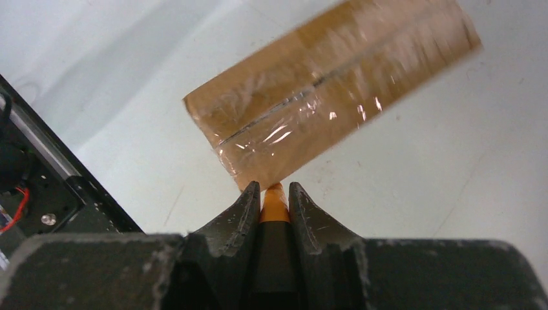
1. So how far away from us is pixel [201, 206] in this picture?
34.0 centimetres.
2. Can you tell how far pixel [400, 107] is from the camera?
35.1 centimetres.
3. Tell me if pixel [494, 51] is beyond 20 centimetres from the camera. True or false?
True.
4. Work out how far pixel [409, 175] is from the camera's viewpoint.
33.8 centimetres.
